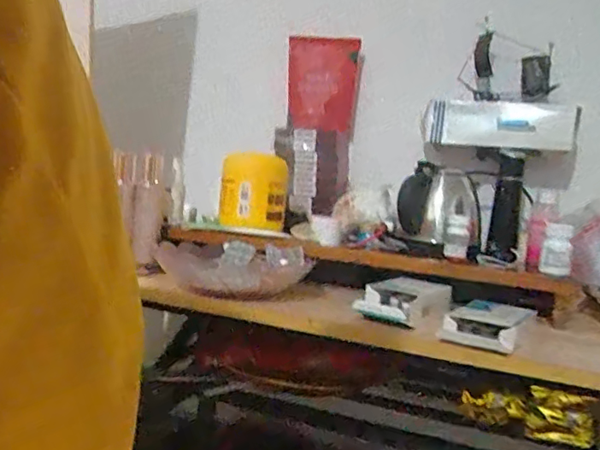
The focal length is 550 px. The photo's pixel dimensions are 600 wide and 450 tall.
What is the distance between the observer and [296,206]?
1.090 metres

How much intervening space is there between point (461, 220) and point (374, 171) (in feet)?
0.876

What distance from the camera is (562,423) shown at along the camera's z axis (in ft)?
2.400

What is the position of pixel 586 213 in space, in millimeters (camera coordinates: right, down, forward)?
(504, -21, 977)

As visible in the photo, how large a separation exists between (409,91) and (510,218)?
1.017ft

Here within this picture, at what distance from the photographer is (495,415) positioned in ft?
2.511

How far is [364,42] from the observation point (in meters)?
1.112

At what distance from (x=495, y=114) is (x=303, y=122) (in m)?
0.369

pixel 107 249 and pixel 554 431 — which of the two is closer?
pixel 107 249

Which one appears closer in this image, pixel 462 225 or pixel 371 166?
pixel 462 225

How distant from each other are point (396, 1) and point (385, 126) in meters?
0.249

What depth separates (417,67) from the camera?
107.6 cm

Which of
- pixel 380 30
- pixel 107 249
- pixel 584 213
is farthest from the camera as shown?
pixel 380 30

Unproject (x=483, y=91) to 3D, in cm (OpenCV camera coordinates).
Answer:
(33.1, -24.1, 100.6)

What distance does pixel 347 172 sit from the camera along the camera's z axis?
1.129m

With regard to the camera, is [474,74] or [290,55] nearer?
[474,74]

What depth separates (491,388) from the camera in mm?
790

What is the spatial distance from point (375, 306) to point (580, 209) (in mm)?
586

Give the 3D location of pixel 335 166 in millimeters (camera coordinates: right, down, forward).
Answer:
(71, -116, 1108)

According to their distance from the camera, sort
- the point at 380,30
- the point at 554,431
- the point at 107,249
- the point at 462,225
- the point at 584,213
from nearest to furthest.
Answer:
the point at 107,249 → the point at 554,431 → the point at 462,225 → the point at 584,213 → the point at 380,30

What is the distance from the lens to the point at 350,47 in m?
1.121

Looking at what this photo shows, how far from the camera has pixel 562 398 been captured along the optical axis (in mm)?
716

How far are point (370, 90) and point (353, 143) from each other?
0.353ft
